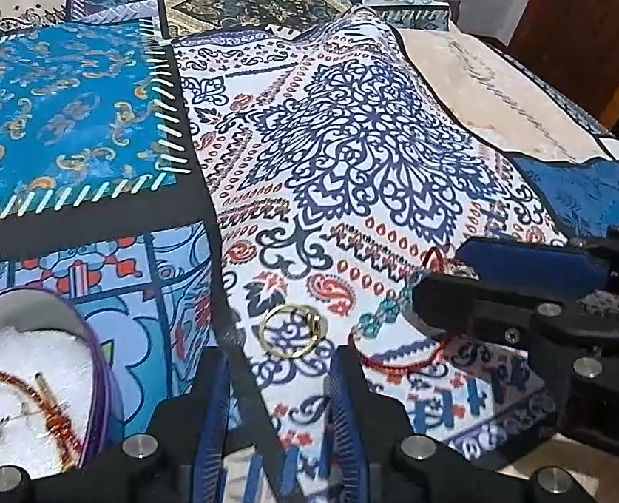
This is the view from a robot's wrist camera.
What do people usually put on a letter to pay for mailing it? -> A postage stamp
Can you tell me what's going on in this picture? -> A robot gripper is held over a colorful patterned patchwork cloth with some jewelry lying on it and a round container off to the side.
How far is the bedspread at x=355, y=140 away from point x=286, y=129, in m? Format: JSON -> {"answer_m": 0.045}
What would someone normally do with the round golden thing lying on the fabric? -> It looks like a bangle or bracelet, which is normally worn around the wrist as jewelry.
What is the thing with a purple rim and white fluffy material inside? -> It is a round container with a soft white lining.
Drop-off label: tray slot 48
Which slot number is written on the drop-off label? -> Slot 48
